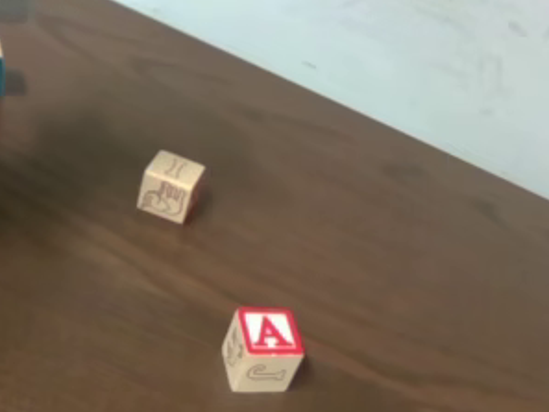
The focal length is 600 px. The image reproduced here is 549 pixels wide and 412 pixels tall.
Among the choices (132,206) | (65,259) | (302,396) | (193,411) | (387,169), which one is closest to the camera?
(193,411)

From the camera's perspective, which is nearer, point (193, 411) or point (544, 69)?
point (193, 411)

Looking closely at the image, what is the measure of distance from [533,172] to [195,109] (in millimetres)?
350

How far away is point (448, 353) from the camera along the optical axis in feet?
1.194

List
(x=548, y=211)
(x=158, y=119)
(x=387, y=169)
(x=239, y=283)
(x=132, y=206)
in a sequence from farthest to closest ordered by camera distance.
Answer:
(x=548, y=211), (x=387, y=169), (x=158, y=119), (x=132, y=206), (x=239, y=283)

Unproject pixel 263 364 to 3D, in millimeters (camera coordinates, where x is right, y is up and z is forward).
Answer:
(-5, -76, 285)

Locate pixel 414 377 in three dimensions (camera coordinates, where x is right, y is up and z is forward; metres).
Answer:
(0.082, -0.100, 0.337)

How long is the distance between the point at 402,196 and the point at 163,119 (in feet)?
0.668

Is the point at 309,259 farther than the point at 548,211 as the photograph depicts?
No

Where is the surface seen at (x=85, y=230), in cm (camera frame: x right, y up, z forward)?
(-10.8, -1.4, 35.5)

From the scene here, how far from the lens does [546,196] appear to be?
0.612 metres

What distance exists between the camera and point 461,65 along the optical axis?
0.581 m

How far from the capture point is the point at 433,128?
61.3cm

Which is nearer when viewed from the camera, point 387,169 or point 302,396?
point 302,396

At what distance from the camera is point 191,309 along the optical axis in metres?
0.329

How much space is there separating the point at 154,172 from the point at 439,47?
340mm

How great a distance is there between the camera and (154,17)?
2.099 feet

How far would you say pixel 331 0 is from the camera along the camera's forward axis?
0.588m

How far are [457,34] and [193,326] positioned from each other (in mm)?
402

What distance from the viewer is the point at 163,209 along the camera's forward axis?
0.378 metres

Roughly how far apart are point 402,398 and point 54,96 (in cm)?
32.5

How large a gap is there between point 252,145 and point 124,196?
0.136 metres

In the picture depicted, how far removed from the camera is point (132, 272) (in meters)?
0.338
